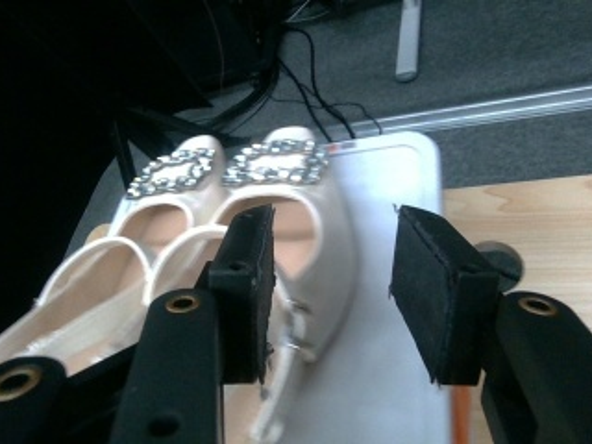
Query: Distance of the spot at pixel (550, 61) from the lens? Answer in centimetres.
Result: It's about 112.3 centimetres away.
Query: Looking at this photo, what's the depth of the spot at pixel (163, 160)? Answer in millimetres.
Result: The camera is 260 millimetres from the spot at pixel (163, 160).
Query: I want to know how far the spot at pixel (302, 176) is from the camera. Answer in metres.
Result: Depth: 0.206 metres.
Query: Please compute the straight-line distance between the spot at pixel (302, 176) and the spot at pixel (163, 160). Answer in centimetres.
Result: That's roughly 10.5 centimetres.
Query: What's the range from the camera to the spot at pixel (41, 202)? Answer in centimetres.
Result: Depth: 125.9 centimetres.
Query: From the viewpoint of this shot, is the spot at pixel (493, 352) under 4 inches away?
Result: Yep.
